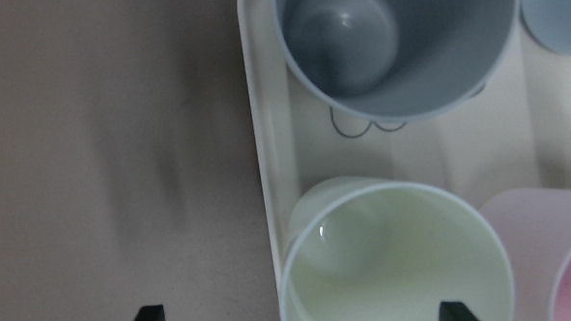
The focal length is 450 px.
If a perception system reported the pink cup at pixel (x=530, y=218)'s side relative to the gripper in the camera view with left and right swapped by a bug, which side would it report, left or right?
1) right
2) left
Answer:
2)
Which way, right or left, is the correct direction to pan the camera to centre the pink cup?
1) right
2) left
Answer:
1)
